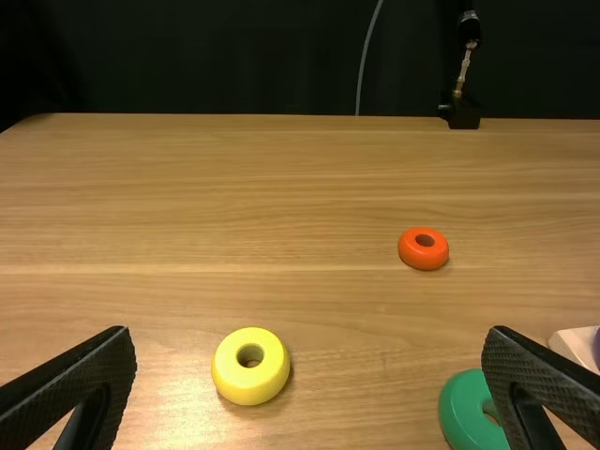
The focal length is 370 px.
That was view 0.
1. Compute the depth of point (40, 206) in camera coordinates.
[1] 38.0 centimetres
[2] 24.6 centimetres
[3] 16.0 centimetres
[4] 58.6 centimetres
1
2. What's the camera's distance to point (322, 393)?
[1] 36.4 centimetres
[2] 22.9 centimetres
2
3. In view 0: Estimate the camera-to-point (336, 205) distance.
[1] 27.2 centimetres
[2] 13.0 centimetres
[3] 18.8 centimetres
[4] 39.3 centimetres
4
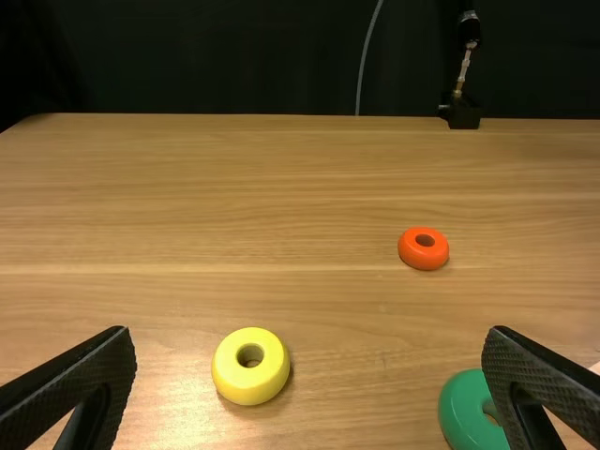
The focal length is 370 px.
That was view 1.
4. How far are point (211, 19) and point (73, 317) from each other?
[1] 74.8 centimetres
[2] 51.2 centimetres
2
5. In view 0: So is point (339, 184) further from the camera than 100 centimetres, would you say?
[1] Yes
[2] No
2
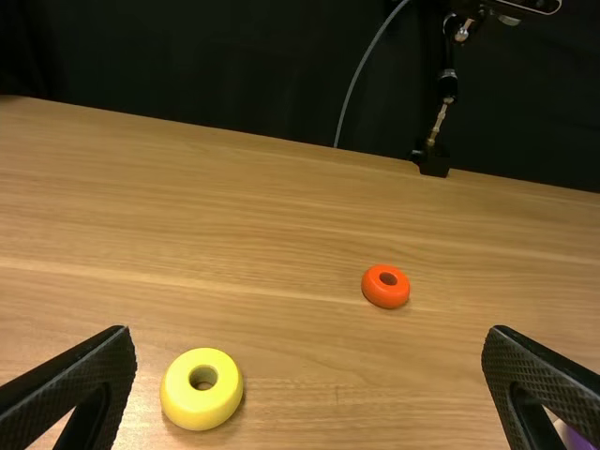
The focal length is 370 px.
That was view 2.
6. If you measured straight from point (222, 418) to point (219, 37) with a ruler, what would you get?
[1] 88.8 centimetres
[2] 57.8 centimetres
2
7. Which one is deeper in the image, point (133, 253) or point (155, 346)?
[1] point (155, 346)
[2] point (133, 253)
2
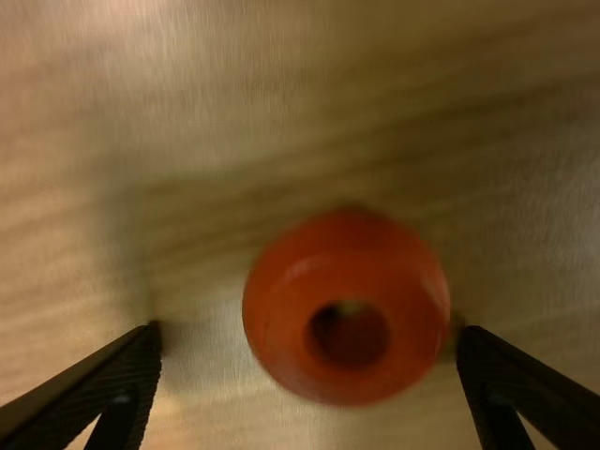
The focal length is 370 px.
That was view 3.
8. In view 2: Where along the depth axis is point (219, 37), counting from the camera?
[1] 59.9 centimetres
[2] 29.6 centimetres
1
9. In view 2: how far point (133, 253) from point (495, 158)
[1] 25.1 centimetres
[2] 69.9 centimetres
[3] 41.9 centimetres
2
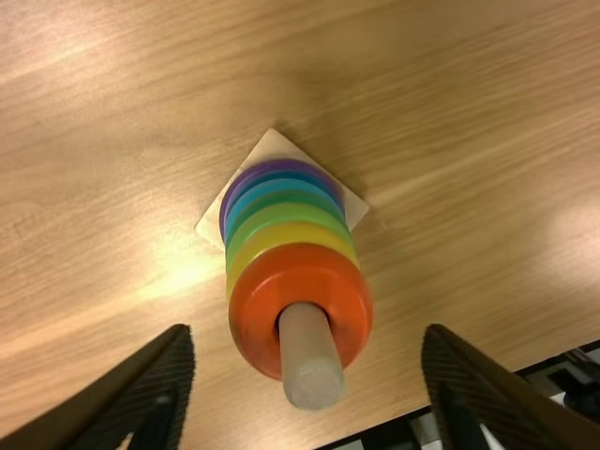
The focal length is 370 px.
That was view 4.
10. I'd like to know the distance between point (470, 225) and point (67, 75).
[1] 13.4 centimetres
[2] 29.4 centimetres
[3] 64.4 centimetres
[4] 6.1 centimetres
2
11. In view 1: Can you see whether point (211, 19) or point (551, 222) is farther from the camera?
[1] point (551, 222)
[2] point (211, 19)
2
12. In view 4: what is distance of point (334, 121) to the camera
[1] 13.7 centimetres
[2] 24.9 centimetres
2
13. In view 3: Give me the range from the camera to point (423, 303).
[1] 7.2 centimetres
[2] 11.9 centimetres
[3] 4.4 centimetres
1
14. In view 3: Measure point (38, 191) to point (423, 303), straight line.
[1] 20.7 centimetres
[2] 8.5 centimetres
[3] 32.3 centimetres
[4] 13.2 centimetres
2
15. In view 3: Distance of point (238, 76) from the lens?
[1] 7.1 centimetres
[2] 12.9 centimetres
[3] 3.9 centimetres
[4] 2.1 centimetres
1
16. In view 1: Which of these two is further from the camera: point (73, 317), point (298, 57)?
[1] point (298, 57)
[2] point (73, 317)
1
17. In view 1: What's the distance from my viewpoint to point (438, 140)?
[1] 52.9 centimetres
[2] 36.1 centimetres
1
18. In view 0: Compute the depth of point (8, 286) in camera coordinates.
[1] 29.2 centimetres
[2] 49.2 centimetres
1
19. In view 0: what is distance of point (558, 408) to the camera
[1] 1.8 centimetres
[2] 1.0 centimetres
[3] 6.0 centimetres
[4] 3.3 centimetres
3
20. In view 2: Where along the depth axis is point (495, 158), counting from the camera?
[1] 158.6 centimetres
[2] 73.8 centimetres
2
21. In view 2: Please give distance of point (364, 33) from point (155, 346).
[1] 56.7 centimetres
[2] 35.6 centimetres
1
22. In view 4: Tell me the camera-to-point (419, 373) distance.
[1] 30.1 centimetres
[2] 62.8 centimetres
1
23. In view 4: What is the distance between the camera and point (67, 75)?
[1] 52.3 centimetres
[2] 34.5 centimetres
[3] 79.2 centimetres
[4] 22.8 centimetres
4
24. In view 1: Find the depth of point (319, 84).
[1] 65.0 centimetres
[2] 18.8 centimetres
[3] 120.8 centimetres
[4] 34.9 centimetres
1
